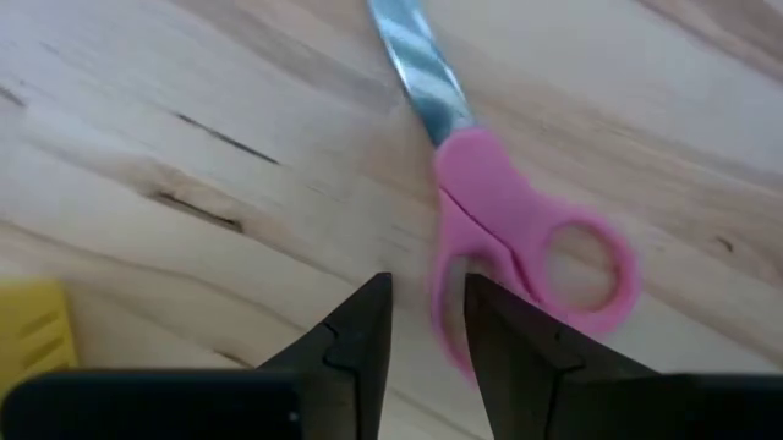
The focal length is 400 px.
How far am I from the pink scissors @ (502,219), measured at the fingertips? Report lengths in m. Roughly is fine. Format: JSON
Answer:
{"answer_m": 0.03}
